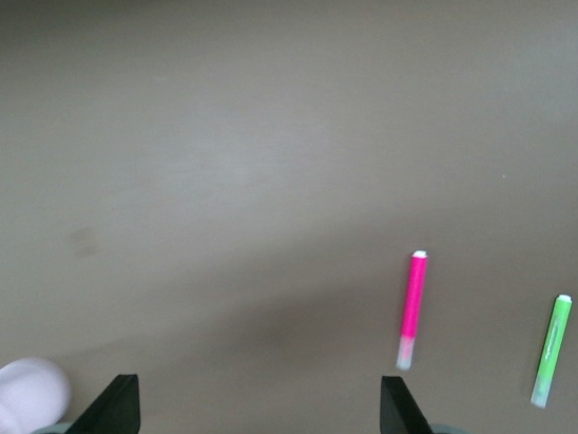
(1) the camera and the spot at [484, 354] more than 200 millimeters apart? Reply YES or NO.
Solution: YES
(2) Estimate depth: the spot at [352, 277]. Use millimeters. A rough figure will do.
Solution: About 448 millimeters
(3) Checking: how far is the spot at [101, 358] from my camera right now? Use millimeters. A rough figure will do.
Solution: About 430 millimeters
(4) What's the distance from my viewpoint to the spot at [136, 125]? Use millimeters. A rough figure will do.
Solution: About 423 millimeters
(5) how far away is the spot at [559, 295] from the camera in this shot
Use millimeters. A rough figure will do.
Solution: About 468 millimeters
